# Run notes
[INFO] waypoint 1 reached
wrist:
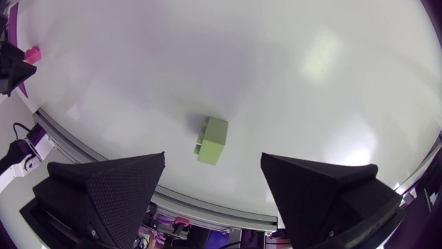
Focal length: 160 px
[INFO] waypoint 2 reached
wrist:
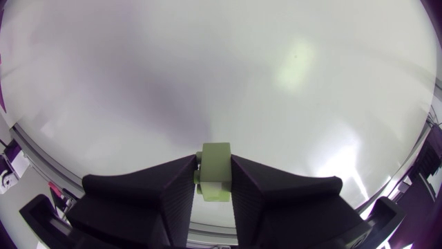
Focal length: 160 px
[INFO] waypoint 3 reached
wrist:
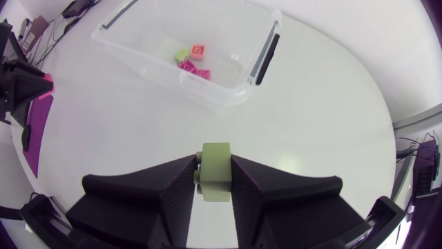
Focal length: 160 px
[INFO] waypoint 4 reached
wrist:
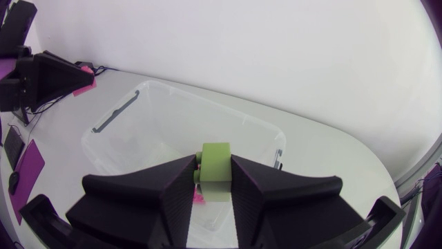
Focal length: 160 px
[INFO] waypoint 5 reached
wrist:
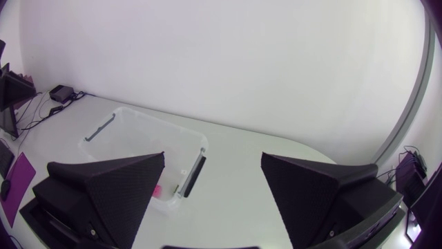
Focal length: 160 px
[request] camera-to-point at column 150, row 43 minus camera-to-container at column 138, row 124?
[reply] 12.5 cm.
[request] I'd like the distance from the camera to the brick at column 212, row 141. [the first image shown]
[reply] 12.7 cm.
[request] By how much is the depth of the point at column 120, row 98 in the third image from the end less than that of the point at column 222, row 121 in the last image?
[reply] 34.4 cm.
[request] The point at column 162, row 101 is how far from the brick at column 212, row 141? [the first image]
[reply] 6.5 cm.
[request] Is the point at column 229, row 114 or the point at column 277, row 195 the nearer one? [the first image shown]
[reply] The point at column 277, row 195.
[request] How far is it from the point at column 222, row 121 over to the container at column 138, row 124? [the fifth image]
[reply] 37.4 cm.
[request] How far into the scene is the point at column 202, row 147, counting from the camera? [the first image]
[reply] 13.1 cm.
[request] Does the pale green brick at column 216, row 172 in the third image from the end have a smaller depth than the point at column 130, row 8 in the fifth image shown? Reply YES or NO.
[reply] YES.
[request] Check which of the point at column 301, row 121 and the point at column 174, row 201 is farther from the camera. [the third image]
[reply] The point at column 301, row 121.
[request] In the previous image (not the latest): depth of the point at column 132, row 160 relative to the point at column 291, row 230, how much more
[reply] 28.7 cm.
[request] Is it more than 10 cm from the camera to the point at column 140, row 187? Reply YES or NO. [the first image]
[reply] NO.
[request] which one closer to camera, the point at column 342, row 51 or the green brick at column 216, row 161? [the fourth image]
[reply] The green brick at column 216, row 161.
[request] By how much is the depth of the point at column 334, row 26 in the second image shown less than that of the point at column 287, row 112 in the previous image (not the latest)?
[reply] 43.0 cm.
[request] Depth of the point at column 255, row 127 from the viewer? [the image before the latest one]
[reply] 23.7 cm.
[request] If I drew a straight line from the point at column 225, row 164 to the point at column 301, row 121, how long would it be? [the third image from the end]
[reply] 30.8 cm.
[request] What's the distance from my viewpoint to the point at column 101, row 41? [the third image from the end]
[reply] 17.7 cm.
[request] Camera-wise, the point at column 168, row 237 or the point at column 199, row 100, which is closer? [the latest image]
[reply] The point at column 168, row 237.
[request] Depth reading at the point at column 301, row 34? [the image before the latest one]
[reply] 33.6 cm.
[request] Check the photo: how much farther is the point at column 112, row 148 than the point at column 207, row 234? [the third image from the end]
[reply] 4.2 cm.
